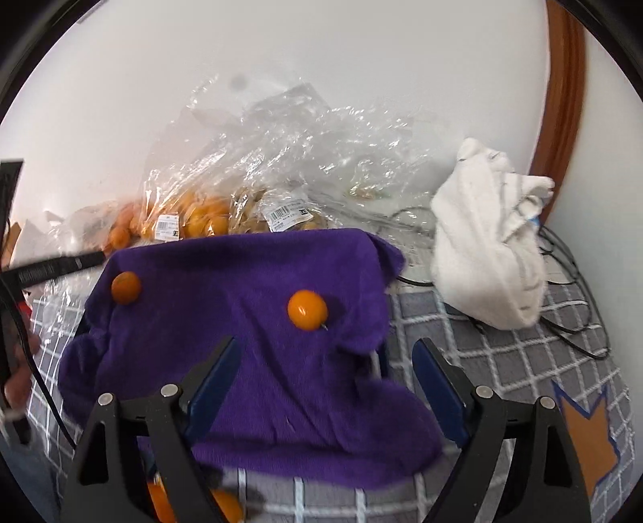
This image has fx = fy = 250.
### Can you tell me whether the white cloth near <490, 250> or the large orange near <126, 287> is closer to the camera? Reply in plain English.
In this photo, of the white cloth near <490, 250> and the large orange near <126, 287>, the one closer to the camera is the white cloth.

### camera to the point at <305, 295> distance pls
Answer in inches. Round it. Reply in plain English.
From where the picture was taken, the point at <305, 295> is about 8 inches away.

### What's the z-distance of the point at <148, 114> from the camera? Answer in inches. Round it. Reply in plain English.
Along the camera's viewing axis, the point at <148, 114> is 10 inches out.

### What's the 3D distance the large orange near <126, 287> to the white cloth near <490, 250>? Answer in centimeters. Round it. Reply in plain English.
In the real scene, the large orange near <126, 287> and the white cloth near <490, 250> are separated by 37 centimeters, point to point.

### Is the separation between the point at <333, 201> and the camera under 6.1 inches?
no

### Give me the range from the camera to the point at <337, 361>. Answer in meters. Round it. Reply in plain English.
The point at <337, 361> lies at roughly 0.18 meters from the camera.

